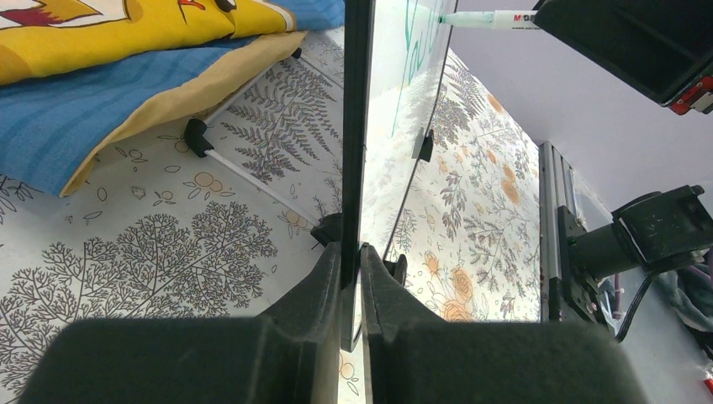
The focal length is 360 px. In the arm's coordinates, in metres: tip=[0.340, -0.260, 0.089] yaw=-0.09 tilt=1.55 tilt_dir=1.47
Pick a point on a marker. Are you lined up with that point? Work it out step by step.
Marker: at (501, 18)
Spot straight below the gripper: (353, 251)
Error right in the image: about 0.048 m
Error up in the image: about 0.135 m
Image right, in the arm's axes = (cos(yaw), sin(yaw)) = (cos(-0.09), sin(-0.09)) = (0.996, -0.090)
Image up, in the arm's axes = (-sin(yaw), cos(yaw)) = (0.090, 0.996)
Move = error right * image right + error up * image up = 0.048 * (0.996, -0.090) + 0.135 * (0.090, 0.996) = (0.060, 0.130) m
New position = tip + move = (0.340, -0.260) + (0.060, 0.130) = (0.400, -0.130) m
Distance to move = sqrt(0.060^2 + 0.130^2) = 0.143 m
Lined up (within 0.02 m)? 0.143 >= 0.02, so no
